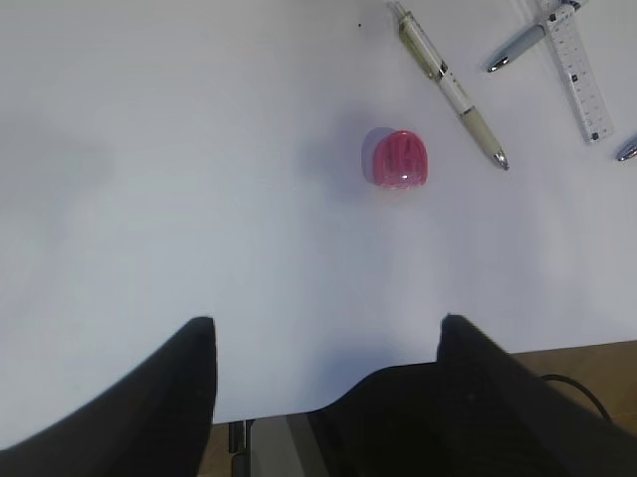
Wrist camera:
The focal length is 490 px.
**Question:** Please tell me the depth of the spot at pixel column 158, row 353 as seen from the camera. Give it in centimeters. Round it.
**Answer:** 10 cm

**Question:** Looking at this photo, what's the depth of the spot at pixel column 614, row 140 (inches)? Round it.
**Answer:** 16 in

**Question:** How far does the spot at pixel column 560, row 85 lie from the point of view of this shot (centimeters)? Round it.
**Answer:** 39 cm

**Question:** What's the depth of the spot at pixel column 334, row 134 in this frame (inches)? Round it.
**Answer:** 14 in

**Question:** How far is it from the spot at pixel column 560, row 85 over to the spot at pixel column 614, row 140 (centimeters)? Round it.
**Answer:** 6 cm

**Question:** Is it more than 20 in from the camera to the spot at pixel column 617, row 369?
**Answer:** yep

